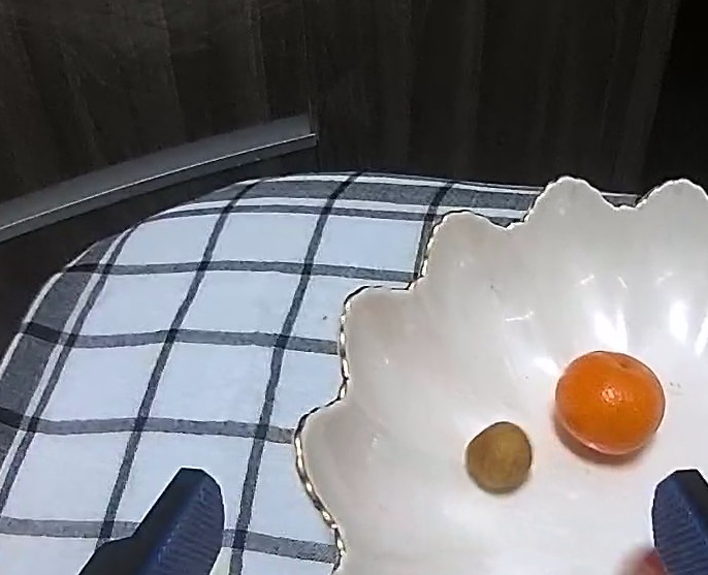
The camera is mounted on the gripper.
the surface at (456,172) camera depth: 28 in
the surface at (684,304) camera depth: 11 in
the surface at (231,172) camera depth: 23 in
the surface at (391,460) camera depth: 9 in
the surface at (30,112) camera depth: 19 in
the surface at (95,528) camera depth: 10 in
